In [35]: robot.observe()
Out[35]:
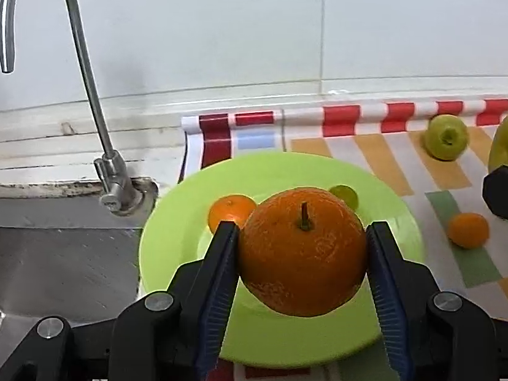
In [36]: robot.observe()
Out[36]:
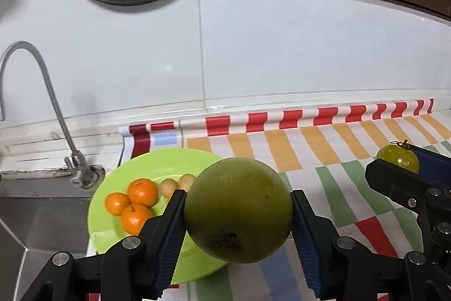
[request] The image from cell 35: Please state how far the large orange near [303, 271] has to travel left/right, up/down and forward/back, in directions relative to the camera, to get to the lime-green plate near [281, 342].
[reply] 0.013 metres left, 0.092 metres down, 0.115 metres forward
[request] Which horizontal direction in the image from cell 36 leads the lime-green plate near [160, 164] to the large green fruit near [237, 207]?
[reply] right
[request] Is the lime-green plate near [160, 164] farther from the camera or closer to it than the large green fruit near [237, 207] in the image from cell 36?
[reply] farther
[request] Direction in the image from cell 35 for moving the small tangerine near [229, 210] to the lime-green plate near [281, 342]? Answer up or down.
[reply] down
